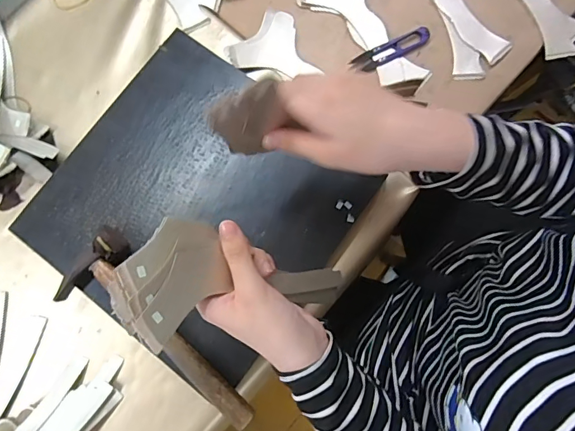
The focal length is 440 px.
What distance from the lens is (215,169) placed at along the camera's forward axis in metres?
0.479

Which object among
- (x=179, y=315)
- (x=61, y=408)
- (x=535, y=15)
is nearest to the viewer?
(x=179, y=315)

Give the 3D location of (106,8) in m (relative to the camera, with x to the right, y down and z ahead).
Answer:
(-0.226, -0.259, 0.546)

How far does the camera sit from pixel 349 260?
1.528ft

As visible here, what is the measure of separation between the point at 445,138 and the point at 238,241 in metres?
0.170

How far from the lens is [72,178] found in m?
0.484

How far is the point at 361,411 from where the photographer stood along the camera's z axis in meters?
0.337

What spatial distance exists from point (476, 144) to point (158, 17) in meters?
0.415

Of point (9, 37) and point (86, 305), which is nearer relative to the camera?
point (86, 305)

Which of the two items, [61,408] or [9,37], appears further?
[9,37]

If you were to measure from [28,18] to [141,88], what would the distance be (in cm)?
18.2

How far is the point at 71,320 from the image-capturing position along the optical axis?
1.572ft

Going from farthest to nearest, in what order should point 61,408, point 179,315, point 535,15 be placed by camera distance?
point 535,15, point 61,408, point 179,315

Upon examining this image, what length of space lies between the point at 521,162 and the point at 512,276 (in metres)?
0.097

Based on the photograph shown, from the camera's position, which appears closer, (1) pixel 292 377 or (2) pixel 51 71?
(1) pixel 292 377

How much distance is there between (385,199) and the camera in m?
0.465

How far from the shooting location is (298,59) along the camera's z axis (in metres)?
0.522

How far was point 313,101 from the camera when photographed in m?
0.320

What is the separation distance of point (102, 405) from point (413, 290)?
355 mm

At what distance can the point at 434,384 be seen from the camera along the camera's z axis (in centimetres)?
35.0

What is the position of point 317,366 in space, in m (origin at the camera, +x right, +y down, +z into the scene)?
(0.021, 0.109, 0.317)

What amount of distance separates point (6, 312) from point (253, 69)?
389mm

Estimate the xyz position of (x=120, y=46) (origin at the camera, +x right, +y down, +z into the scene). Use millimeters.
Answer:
(-204, -208, 537)
